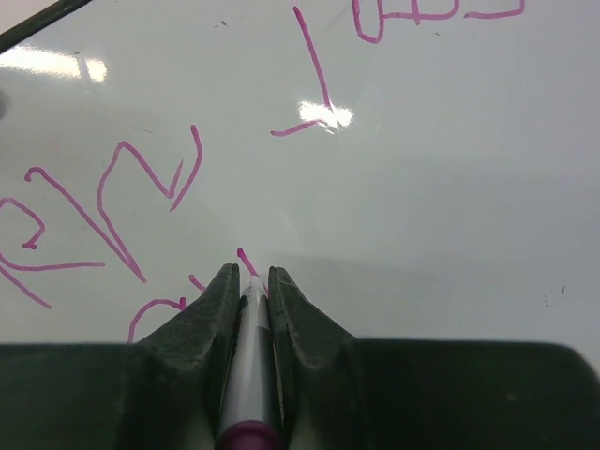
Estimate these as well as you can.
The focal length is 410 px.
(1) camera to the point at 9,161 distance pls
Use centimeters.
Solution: roughly 15.9 centimeters
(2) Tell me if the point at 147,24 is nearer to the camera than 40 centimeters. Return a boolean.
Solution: true
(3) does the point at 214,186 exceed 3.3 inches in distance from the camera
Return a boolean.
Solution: true
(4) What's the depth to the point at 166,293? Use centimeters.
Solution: roughly 18.1 centimeters
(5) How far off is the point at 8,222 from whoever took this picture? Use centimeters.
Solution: roughly 16.3 centimeters
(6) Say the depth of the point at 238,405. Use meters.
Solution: roughly 0.076 meters
